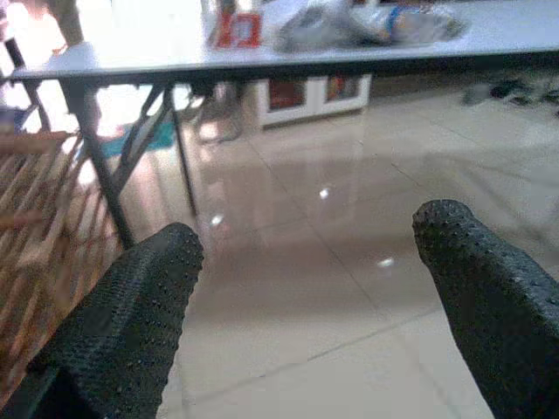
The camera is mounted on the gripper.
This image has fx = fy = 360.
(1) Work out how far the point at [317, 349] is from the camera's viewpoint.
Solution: ~34.9 inches
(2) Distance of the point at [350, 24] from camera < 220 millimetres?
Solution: No
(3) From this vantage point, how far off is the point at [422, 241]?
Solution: ~4.0 inches
